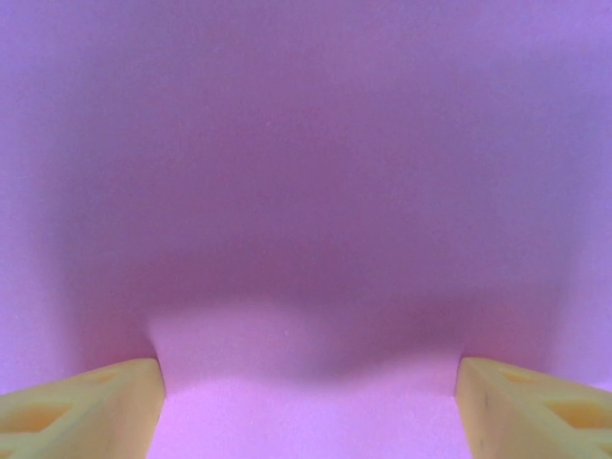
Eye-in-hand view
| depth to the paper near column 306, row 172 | 7.6 centimeters |
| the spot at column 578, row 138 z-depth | 7.5 centimeters |
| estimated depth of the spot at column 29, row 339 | 8.8 centimeters |
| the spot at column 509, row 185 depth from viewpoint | 7.8 centimeters |
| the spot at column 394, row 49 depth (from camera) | 6.9 centimeters |
